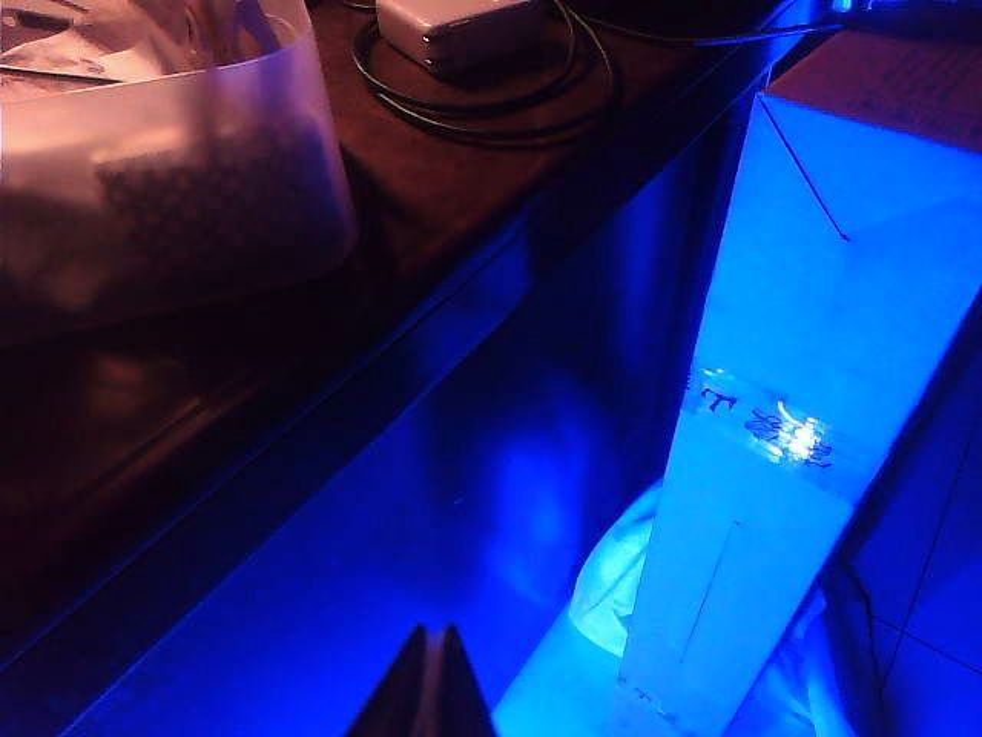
The gripper tips — how far from the white power adapter? Report lengths in inches.
My estimate: 14.9 inches.

Do you know how far the fingertips are from the box at [847, 280]? Report lengths in inches.
Approximately 12.0 inches.

